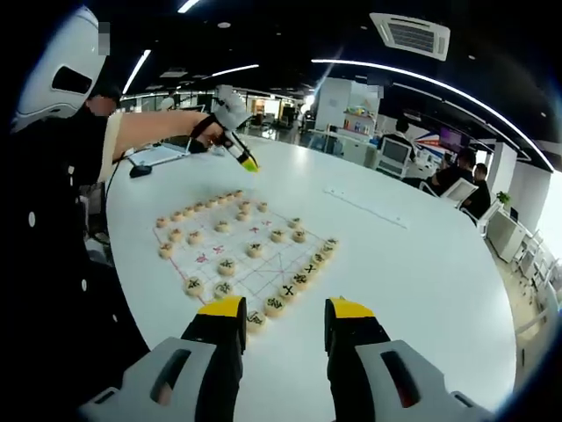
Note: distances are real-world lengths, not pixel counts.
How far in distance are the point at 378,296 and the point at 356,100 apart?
4.35 metres

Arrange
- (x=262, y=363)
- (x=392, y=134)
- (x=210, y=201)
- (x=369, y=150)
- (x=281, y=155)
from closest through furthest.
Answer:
1. (x=262, y=363)
2. (x=210, y=201)
3. (x=281, y=155)
4. (x=392, y=134)
5. (x=369, y=150)

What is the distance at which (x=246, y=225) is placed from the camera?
371 mm

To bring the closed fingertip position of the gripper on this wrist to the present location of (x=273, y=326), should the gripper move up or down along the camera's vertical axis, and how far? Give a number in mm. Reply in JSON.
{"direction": "down", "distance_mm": 85}

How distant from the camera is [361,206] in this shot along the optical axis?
20.91 inches

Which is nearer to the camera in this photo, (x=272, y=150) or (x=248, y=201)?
(x=248, y=201)

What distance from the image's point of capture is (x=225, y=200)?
0.44m

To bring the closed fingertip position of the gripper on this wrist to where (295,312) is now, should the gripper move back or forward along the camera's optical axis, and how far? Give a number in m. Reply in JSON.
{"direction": "forward", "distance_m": 0.090}

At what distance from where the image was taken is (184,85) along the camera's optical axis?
14.747ft

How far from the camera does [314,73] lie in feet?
14.26

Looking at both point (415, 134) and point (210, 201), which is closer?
point (210, 201)

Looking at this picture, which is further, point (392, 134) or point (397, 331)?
point (392, 134)

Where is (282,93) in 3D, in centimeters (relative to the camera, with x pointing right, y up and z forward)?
(-9.2, 382.6, 511.7)

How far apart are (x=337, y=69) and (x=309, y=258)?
553.8 cm

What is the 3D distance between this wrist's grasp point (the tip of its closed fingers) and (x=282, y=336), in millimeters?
110

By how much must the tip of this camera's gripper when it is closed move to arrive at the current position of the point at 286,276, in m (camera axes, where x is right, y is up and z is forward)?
(-0.009, -0.043, 0.144)

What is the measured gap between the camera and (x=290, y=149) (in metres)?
1.13

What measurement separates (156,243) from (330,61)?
4813mm

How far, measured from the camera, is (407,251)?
0.36m

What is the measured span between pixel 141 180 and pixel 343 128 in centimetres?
409.6

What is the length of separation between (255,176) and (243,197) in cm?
16.9

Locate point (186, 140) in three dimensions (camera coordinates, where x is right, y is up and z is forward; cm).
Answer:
(-46.9, 34.2, 74.6)

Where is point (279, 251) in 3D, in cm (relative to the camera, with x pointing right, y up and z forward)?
(-1.0, -6.8, 32.0)

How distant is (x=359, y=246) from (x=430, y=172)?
9.352 feet

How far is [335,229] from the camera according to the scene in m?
0.40

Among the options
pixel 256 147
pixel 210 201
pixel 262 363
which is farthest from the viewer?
pixel 256 147

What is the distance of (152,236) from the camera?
29.1 centimetres
